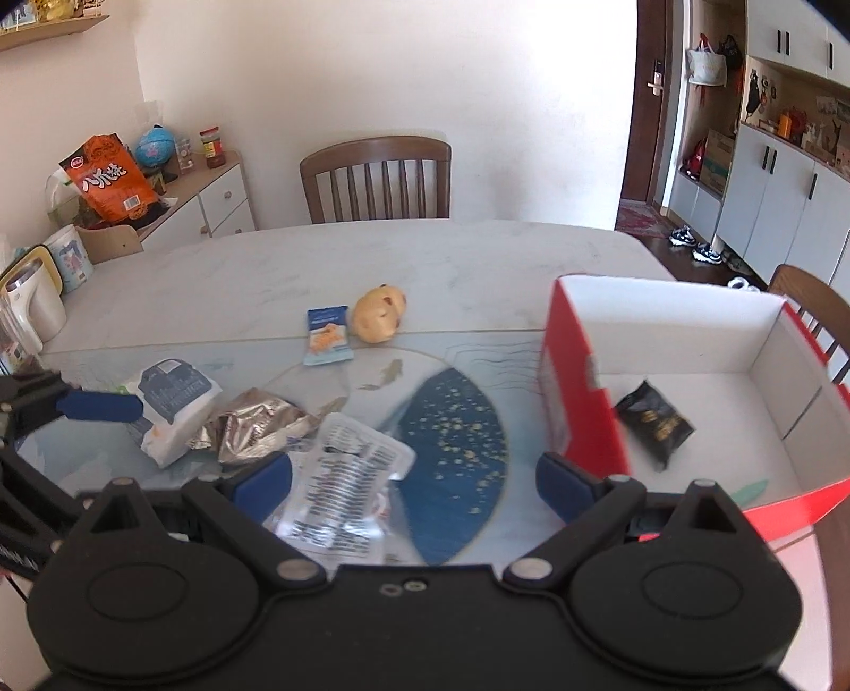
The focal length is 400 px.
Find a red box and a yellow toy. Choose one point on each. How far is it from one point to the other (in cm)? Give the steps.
Red box: at (733, 358), depth ≈ 32.1 cm
Yellow toy: at (376, 318), depth ≈ 37.1 cm
Difference in the image plane ≈ 37.6 cm
Depth difference = 37.1 − 32.1 = 5.0 cm
Total distance = √(difference in the image plane² + depth difference²) = √(37.6² + 5.0²) = 37.9 cm
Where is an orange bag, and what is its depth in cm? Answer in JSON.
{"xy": [110, 180], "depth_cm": 57.2}
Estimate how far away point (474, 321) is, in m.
0.419
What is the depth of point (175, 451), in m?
0.283
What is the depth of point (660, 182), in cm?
233.9
